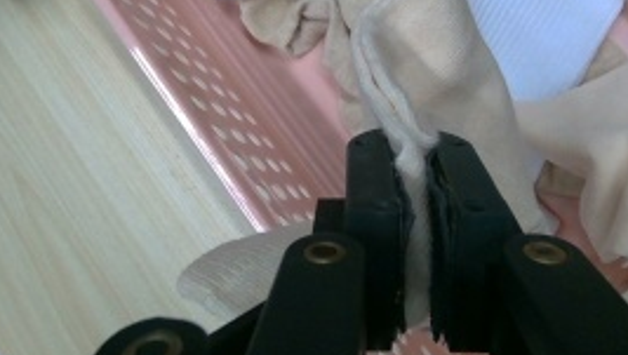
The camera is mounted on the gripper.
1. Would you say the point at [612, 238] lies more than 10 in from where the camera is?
No.
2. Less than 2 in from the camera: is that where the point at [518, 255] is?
No.
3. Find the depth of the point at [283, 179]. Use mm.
It's 228 mm away.
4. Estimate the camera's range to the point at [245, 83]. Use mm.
About 272 mm from the camera.
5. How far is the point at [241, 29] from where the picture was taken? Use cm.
Its depth is about 27.7 cm.
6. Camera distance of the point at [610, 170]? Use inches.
Close to 6.4 in.
